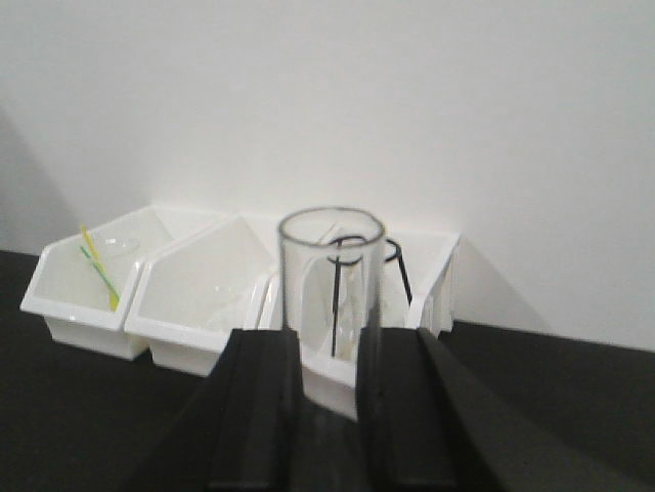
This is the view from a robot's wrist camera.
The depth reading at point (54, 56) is 30.5 in.
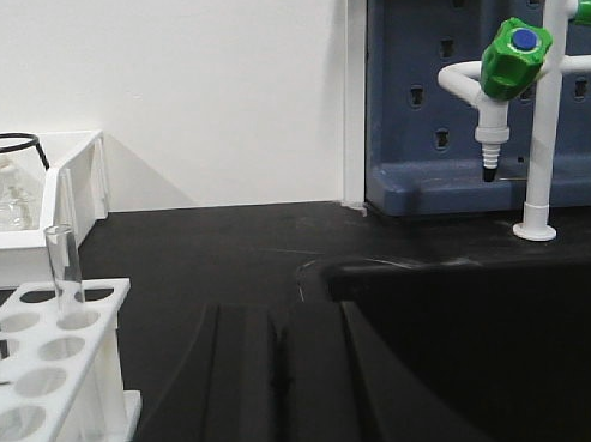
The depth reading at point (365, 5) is 28.0 in.
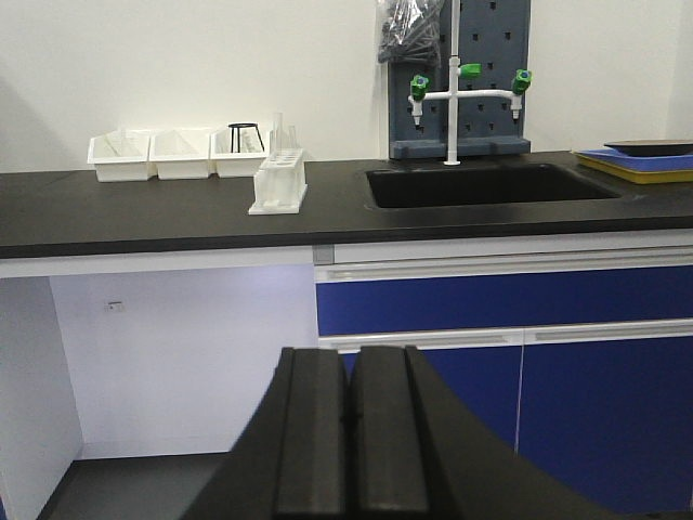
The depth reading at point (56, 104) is 62.0 in.
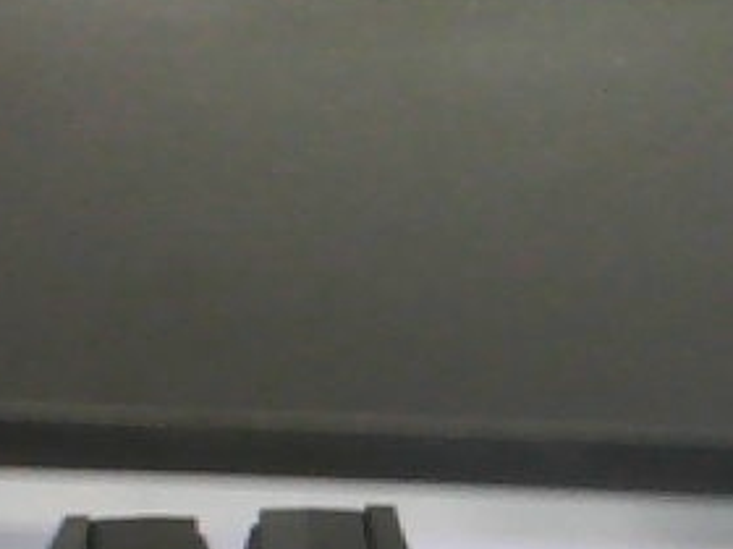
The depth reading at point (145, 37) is 26.2 in.
